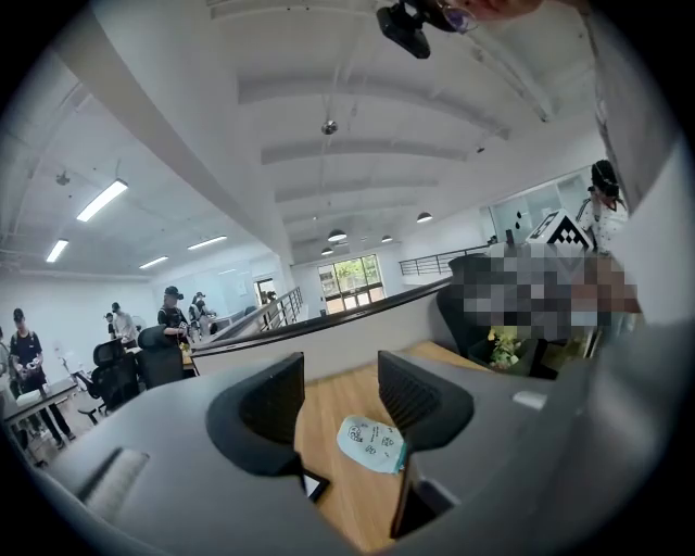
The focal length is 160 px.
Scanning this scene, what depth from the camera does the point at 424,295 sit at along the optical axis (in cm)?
85.9

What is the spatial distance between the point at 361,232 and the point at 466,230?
3.971 metres

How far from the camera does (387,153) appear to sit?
3.102 meters

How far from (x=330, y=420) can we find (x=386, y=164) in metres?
4.892

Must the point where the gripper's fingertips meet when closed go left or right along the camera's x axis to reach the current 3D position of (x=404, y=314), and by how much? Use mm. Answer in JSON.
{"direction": "right", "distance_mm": 322}

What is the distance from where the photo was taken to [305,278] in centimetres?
623.8

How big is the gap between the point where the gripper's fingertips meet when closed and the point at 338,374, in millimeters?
753

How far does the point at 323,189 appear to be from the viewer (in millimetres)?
4305

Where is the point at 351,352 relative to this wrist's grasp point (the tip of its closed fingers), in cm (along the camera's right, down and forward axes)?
(3.5, 33.1, 65.1)

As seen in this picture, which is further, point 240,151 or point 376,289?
point 376,289

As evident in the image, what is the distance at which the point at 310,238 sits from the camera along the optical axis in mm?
6578

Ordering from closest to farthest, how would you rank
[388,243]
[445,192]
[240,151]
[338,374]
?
[338,374], [240,151], [445,192], [388,243]

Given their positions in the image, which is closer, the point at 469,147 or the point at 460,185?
the point at 469,147

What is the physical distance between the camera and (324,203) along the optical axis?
4979 mm

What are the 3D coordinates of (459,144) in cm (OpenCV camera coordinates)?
(305.3, -338.4, 303.7)

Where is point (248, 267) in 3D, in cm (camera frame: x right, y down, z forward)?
(-293.1, -21.8, 467.9)

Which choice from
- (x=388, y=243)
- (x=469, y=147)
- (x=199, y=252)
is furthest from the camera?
(x=388, y=243)

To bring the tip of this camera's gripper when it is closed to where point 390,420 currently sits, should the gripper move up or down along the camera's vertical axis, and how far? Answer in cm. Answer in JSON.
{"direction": "down", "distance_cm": 40.1}

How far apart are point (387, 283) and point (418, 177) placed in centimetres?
409.7

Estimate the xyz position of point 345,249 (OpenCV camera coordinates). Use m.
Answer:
(0.131, -1.018, 6.455)

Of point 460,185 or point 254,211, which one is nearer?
point 254,211

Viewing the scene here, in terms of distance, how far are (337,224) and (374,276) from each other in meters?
2.560

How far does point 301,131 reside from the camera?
7.541 ft

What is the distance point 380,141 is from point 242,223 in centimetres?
326.0

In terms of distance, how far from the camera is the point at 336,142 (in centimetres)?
278.5

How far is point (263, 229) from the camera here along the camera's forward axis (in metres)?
2.521

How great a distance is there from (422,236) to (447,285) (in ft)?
19.865
